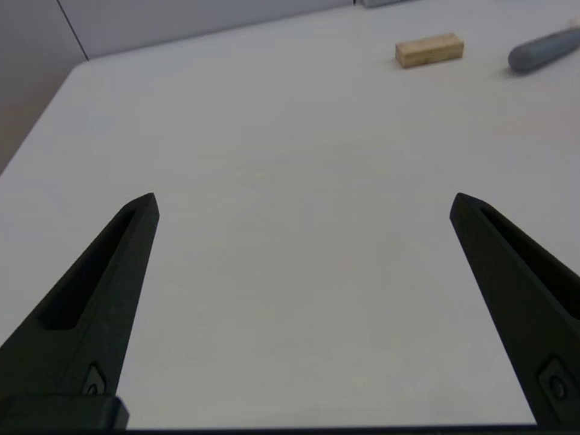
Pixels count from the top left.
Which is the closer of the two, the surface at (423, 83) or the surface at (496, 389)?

The surface at (496, 389)

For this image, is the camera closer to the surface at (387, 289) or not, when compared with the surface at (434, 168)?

Yes

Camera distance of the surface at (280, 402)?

~7.4 in

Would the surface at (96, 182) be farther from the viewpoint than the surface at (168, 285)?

Yes

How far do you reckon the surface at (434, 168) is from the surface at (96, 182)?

~11.4 in

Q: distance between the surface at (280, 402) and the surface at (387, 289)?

~3.4 in

